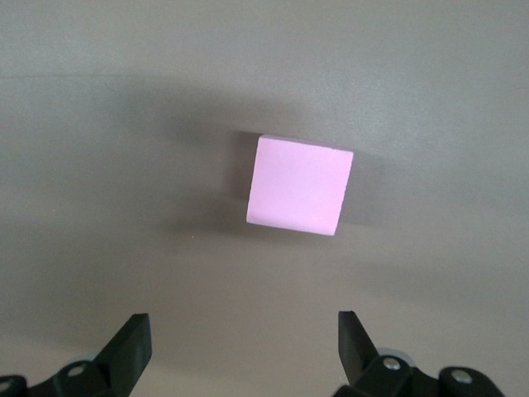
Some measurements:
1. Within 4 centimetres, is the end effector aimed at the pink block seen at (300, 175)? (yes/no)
no
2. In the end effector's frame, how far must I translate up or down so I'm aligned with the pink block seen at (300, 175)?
6.9 centimetres up
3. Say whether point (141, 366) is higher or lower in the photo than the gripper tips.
lower
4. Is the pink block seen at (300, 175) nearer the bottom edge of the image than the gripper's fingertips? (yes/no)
no
